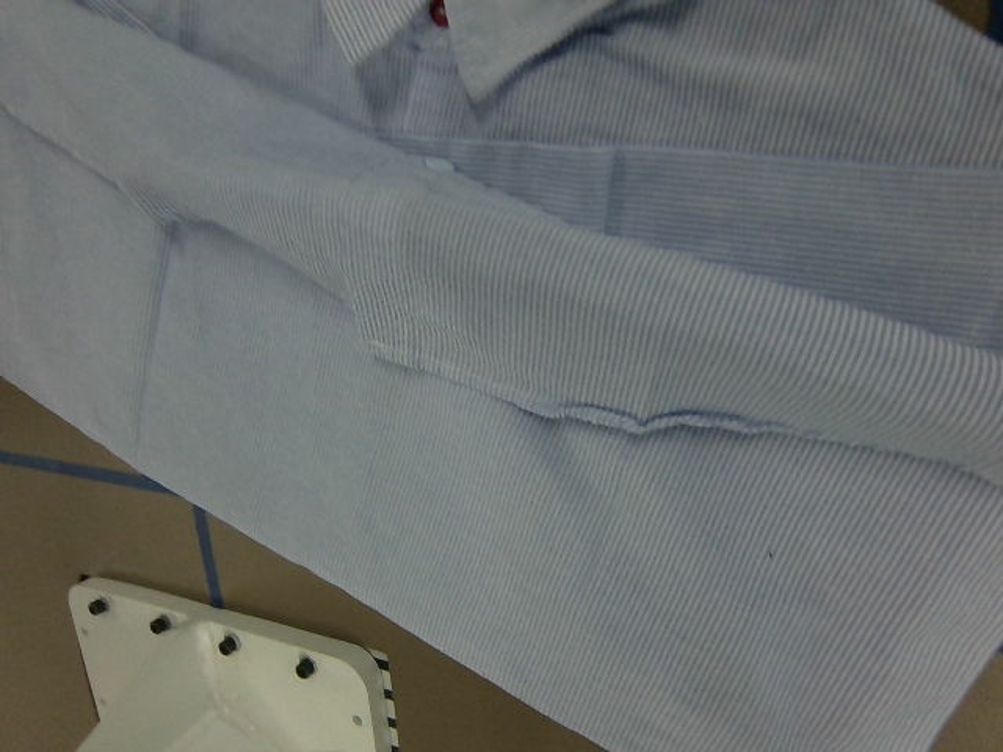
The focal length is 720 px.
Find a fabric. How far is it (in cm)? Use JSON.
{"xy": [597, 361], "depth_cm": 26.2}
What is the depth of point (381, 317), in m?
0.303
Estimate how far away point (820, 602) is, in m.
0.263
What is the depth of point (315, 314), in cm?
34.1
